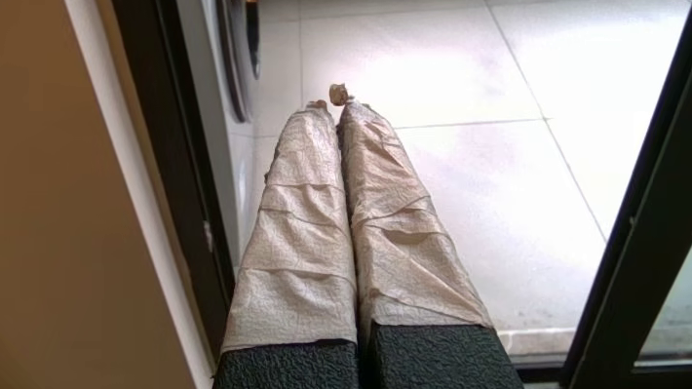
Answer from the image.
Tell me the distance from the viewpoint to the spot at pixel [199, 25]. approximately 0.90 meters
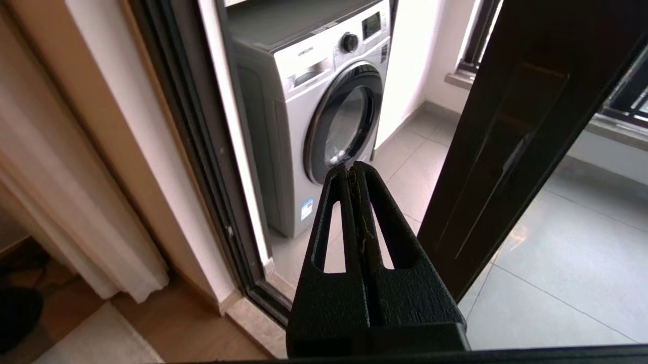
Tell me the distance from the viewpoint to the spot at pixel [18, 323]. approximately 1.20 meters
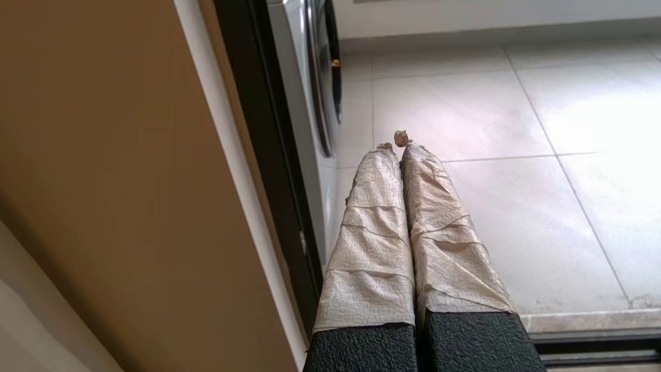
Tell me the distance from the viewpoint to the spot at pixel [473, 89]. approximately 1.89 meters
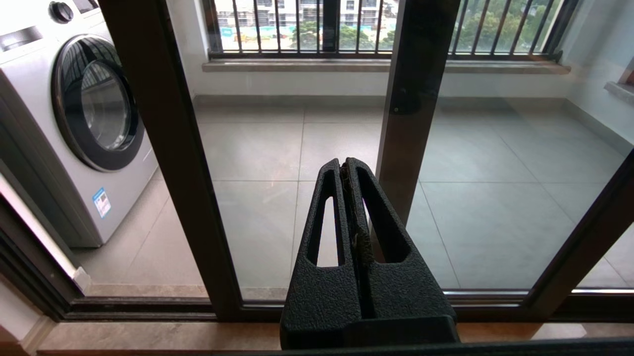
Tell me the distance from the viewpoint to the spot at pixel [179, 98]. approximately 0.53 meters
